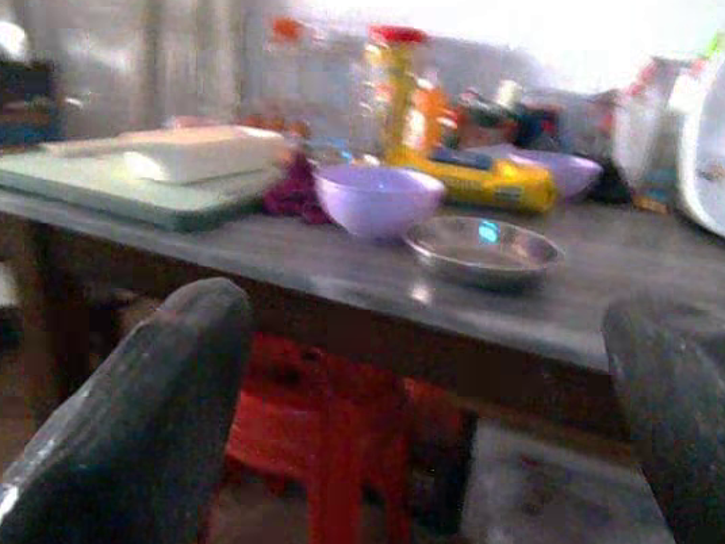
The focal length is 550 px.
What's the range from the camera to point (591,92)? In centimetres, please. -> About 98.3 centimetres.
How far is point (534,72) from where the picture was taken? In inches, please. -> About 39.8 inches.
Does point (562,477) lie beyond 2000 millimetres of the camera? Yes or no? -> No.
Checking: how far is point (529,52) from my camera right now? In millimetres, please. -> About 1006 millimetres.
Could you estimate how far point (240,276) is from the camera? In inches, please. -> About 20.8 inches.
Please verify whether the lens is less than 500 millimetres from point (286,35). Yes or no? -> No.
